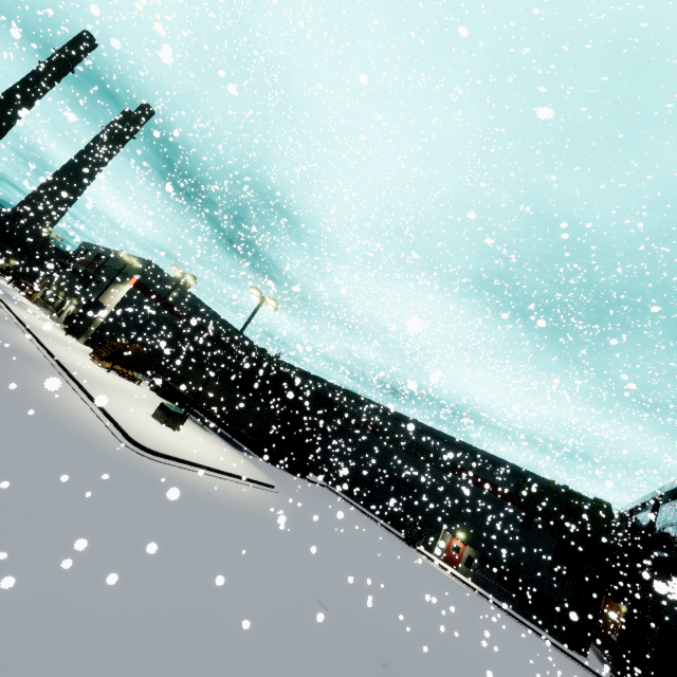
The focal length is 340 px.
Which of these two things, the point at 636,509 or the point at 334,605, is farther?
the point at 636,509

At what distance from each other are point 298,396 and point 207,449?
16.5 m

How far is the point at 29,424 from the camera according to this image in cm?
1073

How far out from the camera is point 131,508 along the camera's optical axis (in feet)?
30.7

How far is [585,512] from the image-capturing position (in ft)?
93.1

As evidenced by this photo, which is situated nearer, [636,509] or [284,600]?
[284,600]

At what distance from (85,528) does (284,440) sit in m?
24.5

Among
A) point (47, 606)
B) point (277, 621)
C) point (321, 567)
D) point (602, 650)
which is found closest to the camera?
point (47, 606)

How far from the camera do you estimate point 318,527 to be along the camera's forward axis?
62.1 ft

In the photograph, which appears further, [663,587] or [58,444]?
[58,444]

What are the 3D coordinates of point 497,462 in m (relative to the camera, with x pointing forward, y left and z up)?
(32.91, -15.48, -12.08)

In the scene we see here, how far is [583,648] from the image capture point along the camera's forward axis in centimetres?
2314

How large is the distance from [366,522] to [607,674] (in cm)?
1931

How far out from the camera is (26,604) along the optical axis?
5008 mm

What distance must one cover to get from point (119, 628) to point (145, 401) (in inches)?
829

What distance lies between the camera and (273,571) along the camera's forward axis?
34.6ft

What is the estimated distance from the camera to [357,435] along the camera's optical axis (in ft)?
134

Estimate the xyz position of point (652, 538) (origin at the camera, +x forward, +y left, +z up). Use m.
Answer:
(33.00, -30.58, -19.54)

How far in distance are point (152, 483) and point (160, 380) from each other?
241 inches

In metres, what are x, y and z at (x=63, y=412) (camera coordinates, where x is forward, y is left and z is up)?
(13.57, 11.00, -2.95)

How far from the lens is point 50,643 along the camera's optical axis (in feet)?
15.3

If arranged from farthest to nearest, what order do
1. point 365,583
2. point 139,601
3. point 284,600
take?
1. point 365,583
2. point 284,600
3. point 139,601

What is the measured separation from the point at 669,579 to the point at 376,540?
21784mm
